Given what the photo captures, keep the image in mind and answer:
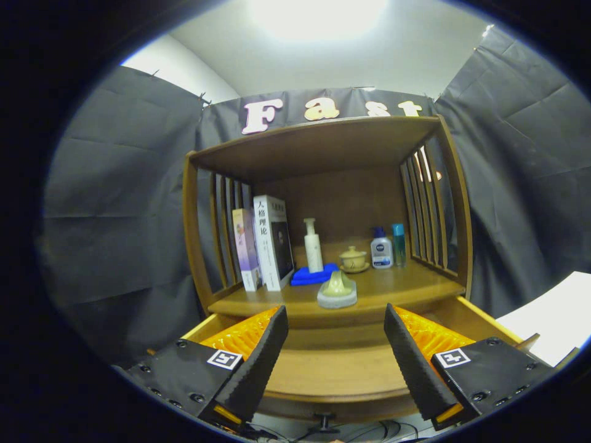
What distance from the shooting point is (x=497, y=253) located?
1.912ft

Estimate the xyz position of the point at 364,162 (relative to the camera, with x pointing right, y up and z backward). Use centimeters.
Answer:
(20.0, 20.8, -56.2)

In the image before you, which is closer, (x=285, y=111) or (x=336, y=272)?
(x=336, y=272)

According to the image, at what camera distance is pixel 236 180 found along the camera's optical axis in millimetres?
623

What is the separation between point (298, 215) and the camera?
2.239 feet

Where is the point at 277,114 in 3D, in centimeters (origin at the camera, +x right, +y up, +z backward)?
(-14.8, 76.0, -109.8)

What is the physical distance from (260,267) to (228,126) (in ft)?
3.48

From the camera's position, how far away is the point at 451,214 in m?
0.90

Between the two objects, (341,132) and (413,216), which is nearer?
(341,132)

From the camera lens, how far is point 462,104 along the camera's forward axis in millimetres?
745

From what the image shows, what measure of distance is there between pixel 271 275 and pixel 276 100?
1.25 metres

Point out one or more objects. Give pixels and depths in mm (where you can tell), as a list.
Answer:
- small dark knob (323, 422)
- cabinet (327, 215): 658 mm
- saucer (355, 270): 510 mm
- slim teal bottle (399, 245): 494 mm
- folded blue cloth (311, 278): 494 mm
- white pump bottle (313, 246): 560 mm

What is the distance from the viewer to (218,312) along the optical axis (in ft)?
1.17

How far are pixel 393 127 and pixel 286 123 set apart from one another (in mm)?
921

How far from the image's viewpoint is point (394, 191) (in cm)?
60.1

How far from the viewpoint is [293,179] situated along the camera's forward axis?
2.283 ft

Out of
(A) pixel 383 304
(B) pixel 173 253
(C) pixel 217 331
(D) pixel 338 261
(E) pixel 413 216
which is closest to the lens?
(A) pixel 383 304

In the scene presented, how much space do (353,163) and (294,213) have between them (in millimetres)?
269
